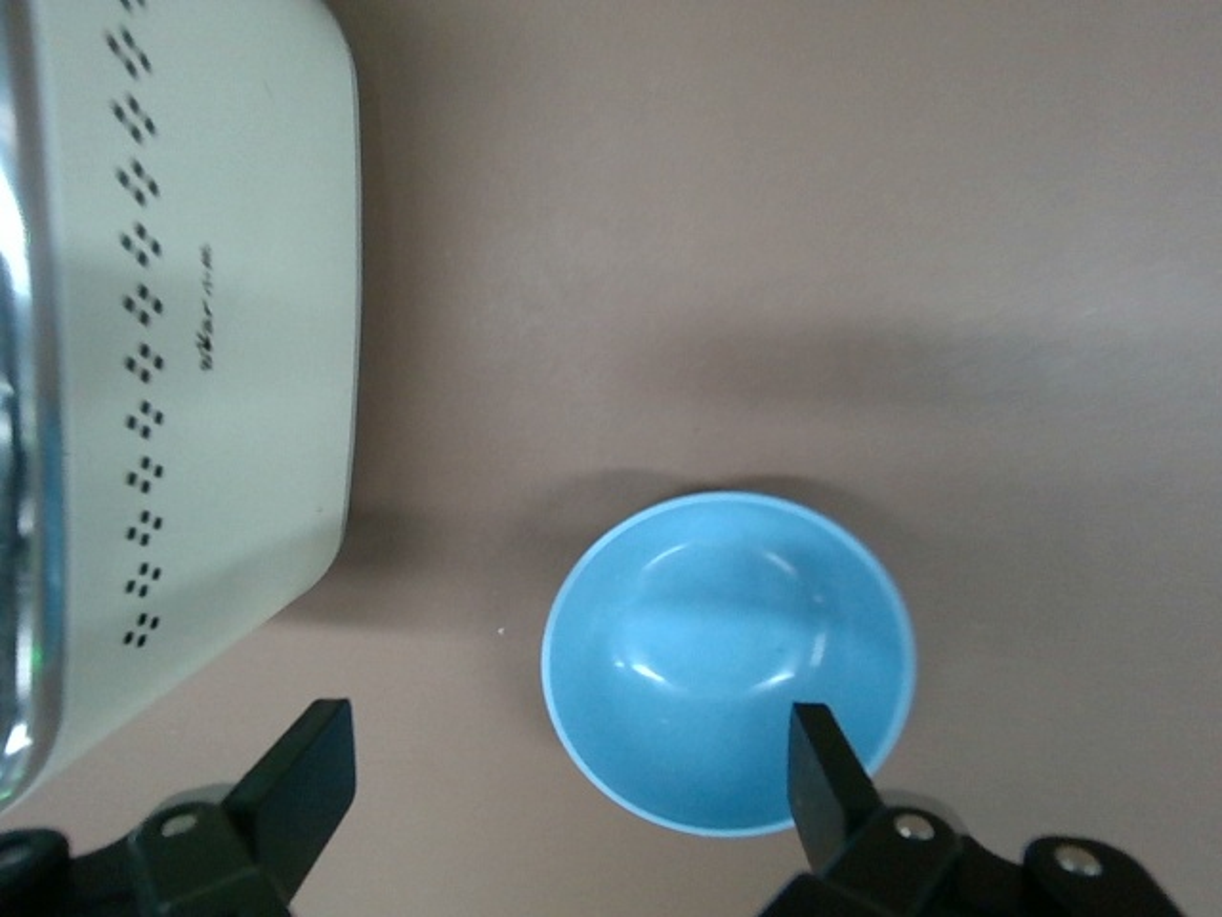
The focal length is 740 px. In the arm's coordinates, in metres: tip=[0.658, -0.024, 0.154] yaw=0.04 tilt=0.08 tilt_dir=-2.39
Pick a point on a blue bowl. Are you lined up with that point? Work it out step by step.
Blue bowl: at (718, 610)
Spot straight below the gripper: (610, 581)
Error right in the image ≈ 0.042 m
Error up in the image ≈ -0.017 m
Image right, in the arm's axes = (cos(yaw), sin(yaw)) = (cos(0.04), sin(0.04)) = (0.999, 0.040)
Image up, in the arm's axes = (-sin(yaw), cos(yaw)) = (-0.040, 0.999)
Move = error right × image right + error up × image up = 0.042 × (0.999, 0.040) + (-0.017) × (-0.040, 0.999) = (0.043, -0.015) m
New position = tip + move = (0.658, -0.024) + (0.043, -0.015) = (0.701, -0.039) m
Distance to move = √(0.043² + (-0.015)²) = 0.046 m
Lined up (within 0.02 m)? 0.046 ≥ 0.02, so no
